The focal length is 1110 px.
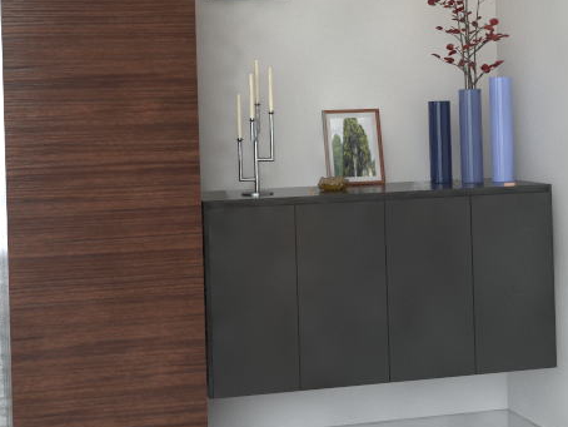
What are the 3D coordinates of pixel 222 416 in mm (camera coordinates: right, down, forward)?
(-207, 667, 3740)

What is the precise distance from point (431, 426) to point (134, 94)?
5.34 feet

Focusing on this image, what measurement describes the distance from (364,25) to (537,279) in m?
1.02

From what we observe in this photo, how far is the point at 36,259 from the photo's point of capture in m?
3.10

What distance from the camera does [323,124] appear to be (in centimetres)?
373

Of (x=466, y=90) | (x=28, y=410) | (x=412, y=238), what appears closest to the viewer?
(x=28, y=410)

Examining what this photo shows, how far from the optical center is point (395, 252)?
11.2 feet

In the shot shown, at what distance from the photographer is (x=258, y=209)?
3.30 m

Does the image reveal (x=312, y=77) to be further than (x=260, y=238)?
Yes

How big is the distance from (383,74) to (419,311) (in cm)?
84

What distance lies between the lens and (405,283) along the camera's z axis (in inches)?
136

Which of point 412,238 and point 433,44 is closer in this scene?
point 412,238

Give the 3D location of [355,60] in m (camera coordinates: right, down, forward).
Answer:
(0.25, -0.52, 3.76)

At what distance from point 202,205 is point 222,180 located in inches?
15.5

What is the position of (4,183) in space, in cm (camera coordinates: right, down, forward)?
(-83, -9, 325)

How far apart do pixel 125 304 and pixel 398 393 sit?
3.82ft

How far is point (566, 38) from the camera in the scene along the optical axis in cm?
344

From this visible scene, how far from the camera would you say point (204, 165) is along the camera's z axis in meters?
3.65

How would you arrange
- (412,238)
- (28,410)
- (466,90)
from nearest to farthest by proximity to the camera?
(28,410) → (412,238) → (466,90)

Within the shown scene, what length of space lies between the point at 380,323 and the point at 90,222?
3.11ft

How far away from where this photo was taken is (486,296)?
3.52m

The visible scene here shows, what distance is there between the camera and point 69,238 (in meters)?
3.12
